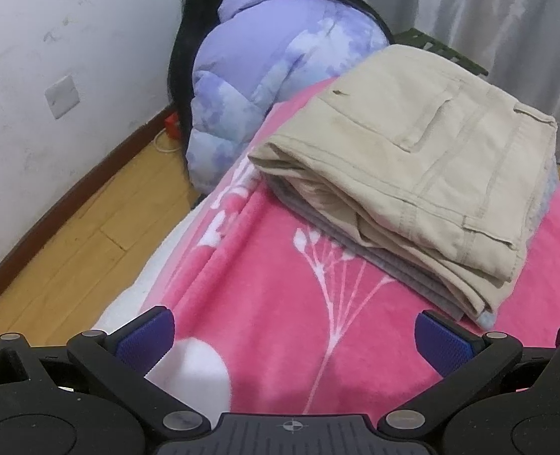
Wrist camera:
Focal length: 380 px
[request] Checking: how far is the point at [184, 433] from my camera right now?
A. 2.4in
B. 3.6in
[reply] A
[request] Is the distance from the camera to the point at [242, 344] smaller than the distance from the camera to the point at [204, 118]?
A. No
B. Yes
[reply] B
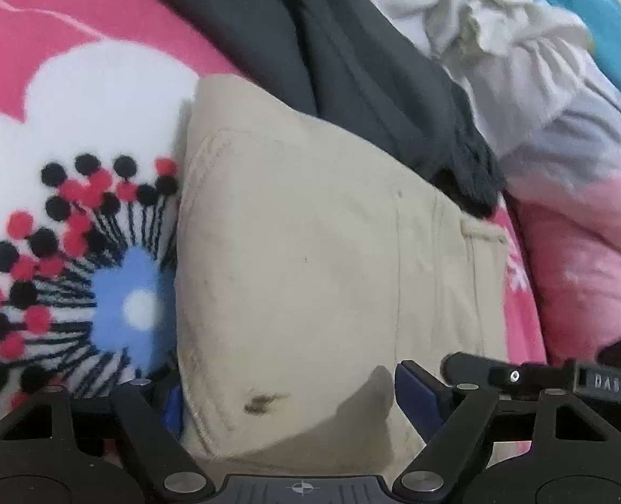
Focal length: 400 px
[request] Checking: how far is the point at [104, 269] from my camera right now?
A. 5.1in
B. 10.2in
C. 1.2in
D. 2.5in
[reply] A
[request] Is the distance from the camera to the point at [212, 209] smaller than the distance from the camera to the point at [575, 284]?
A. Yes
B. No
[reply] A
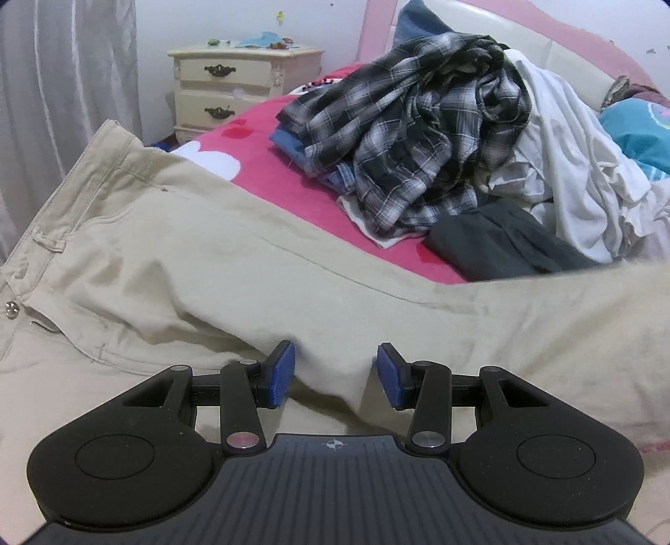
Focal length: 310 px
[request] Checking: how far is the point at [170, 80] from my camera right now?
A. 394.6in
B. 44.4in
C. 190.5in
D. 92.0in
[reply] B
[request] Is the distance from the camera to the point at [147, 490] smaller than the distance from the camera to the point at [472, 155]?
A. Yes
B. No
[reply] A
